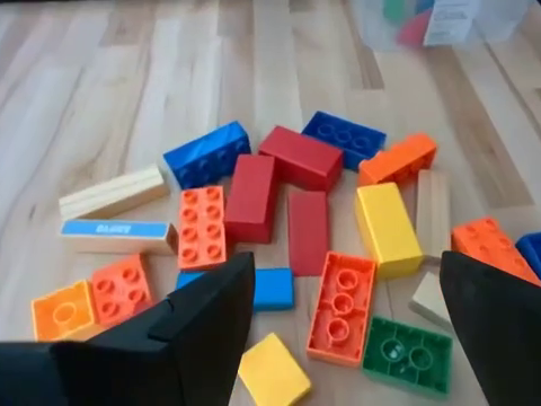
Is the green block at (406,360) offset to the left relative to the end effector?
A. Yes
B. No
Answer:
B.
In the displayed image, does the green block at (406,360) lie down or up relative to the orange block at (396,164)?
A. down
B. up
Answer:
A.
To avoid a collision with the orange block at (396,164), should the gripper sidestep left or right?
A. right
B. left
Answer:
B.
